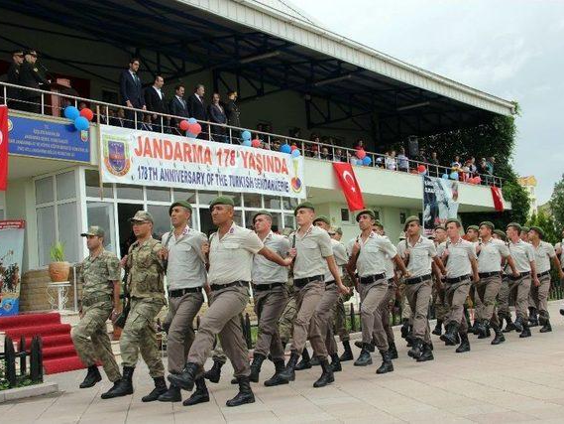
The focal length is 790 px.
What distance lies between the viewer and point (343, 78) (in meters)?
27.7

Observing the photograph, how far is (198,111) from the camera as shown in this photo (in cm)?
2034

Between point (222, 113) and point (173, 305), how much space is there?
44.1 feet

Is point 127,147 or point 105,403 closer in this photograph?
point 105,403

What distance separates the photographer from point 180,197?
781 inches

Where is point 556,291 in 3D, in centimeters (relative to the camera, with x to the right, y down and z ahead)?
(998, 288, 2875)

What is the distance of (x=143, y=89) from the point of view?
20.5 m

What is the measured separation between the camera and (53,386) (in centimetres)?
975

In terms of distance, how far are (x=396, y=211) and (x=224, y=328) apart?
26105 mm

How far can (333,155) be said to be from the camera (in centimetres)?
2555

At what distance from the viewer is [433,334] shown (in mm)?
14957

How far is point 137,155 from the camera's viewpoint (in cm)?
1767

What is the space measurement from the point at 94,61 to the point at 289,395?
16528mm

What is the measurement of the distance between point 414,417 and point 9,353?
17.4ft

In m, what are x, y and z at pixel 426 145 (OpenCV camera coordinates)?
(6.91, -3.17, 37.71)

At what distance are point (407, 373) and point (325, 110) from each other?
25.1 metres

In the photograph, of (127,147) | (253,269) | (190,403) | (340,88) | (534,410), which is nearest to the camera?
(534,410)

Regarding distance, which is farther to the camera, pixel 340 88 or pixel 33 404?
pixel 340 88

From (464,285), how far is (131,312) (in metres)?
5.70

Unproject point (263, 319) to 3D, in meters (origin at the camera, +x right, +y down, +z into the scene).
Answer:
(-0.22, 1.25, 9.22)

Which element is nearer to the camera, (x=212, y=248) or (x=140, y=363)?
(x=212, y=248)

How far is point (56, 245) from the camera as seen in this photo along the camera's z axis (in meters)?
16.5

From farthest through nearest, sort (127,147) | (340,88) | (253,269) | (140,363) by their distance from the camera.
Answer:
(340,88) → (127,147) → (140,363) → (253,269)
